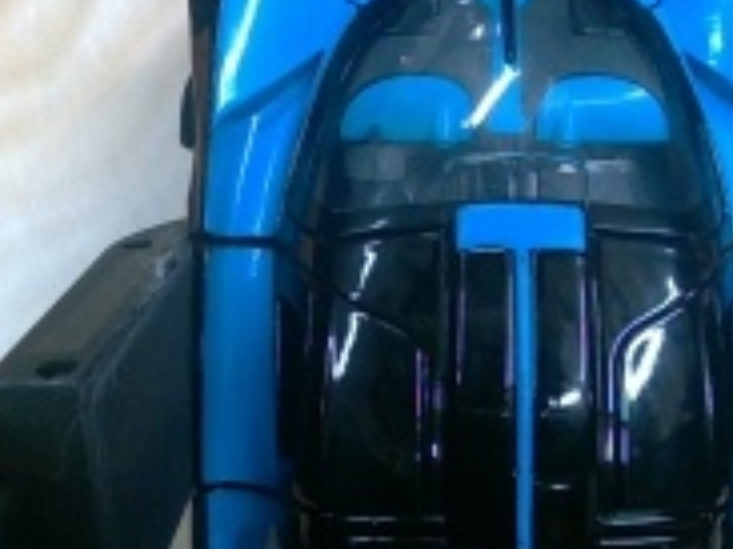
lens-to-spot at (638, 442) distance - 7.7 centimetres
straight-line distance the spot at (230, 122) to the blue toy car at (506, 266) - 3.1 centimetres
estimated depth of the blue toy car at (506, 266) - 7.7 centimetres
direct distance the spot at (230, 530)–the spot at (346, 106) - 4.1 centimetres
